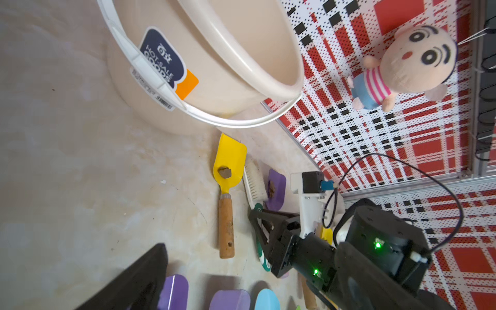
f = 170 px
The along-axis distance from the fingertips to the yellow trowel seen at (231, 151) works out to 9.4in.
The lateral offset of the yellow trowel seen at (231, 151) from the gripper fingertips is 1.4in left.
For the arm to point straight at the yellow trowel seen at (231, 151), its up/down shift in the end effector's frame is 2.4in down.
